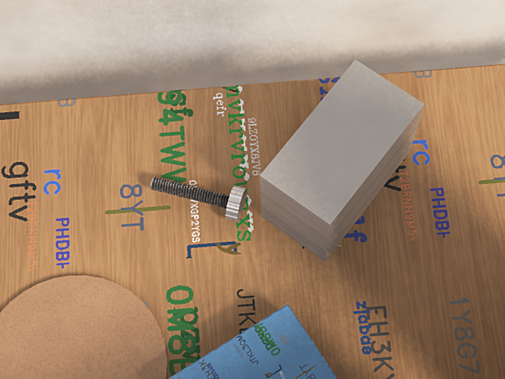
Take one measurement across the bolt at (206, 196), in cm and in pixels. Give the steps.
Actual size ≈ 5.3 cm
Edge pixels: (150, 182), (243, 205)
Size in the image = √((243 − 150)² + (205 − 182)²) = 96 px
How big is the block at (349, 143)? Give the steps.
Actual size ≈ 10.0 cm
Edge pixels: (282, 231), (395, 85)
Size in the image = √((395 − 282)² + (231 − 85)²) = 185 px
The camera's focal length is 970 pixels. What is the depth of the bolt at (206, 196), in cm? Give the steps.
Depth = focal length × actual size / size in the image = 970 × 5.3 / 96 = 53.6 cm
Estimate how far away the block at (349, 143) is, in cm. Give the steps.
Depth = focal length × actual size / size in the image = 970 × 10.0 / 185 = 52.4 cm
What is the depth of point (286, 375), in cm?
47.9
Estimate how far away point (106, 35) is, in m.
0.603
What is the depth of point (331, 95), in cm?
49.6
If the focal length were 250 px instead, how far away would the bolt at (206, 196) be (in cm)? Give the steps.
Depth = focal length × actual size / size in the image = 250 × 5.3 / 96 = 13.8 cm
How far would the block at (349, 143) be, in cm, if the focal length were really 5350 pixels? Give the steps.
Depth = focal length × actual size / size in the image = 5350 × 10.0 / 185 = 289.2 cm
